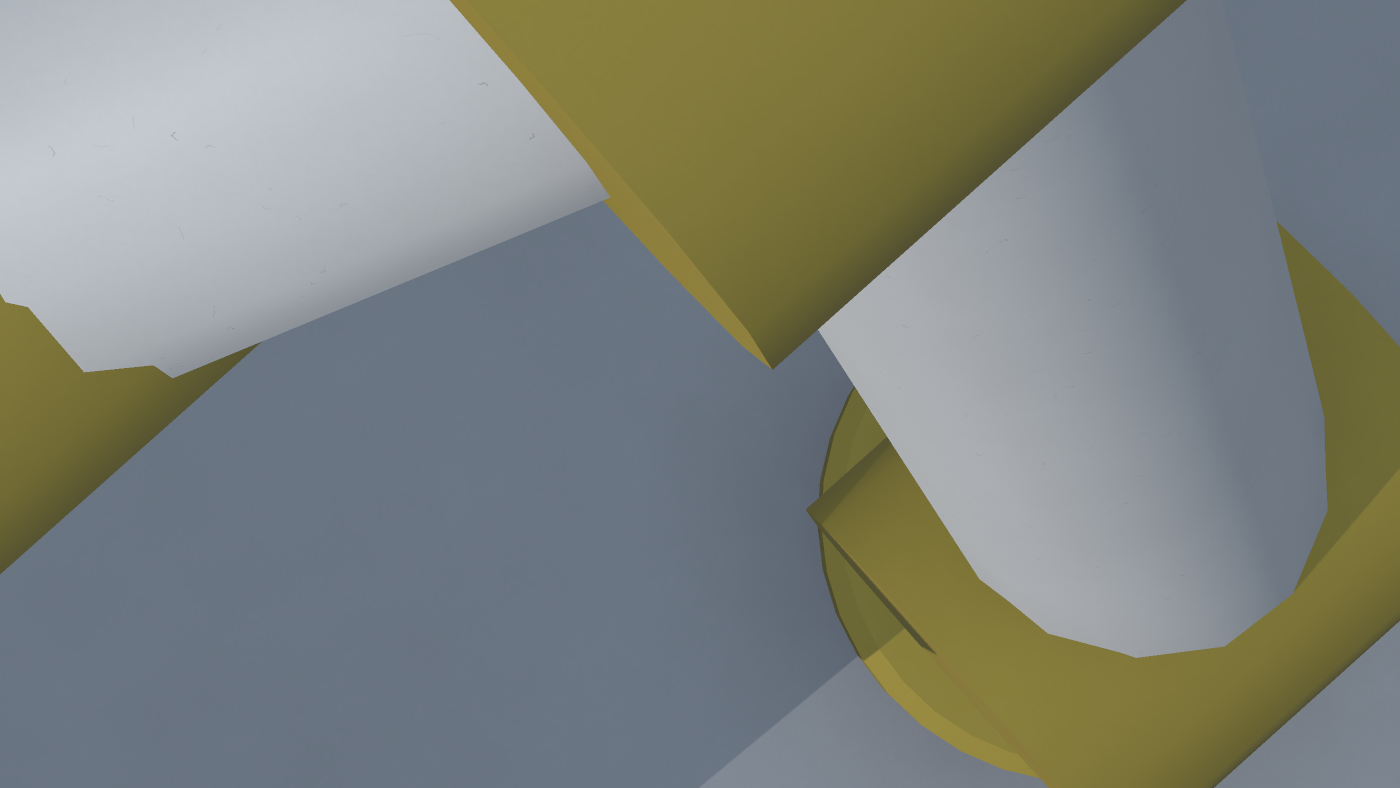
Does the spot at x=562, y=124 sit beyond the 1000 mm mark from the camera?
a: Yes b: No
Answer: b
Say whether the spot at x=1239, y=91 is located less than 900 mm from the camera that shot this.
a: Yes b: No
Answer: a
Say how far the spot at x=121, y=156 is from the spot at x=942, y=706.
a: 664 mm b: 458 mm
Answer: b
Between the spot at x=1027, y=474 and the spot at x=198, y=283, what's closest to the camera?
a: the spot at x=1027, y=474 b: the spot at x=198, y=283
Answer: b
